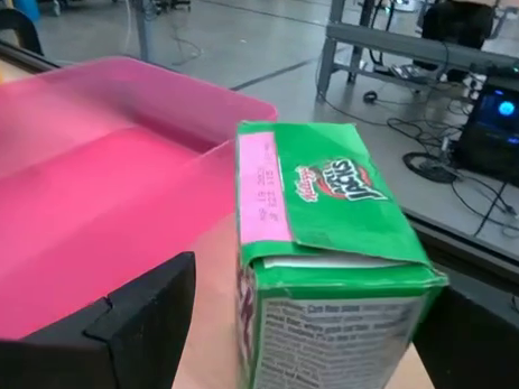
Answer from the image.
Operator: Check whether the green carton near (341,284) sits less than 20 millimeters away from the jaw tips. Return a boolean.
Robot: False
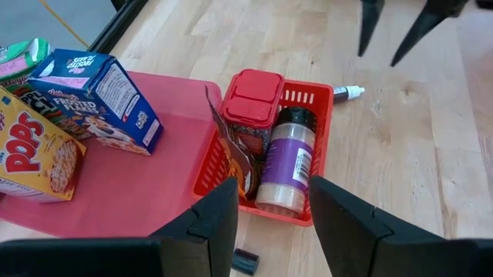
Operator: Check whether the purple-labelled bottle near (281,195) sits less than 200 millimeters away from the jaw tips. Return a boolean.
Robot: True
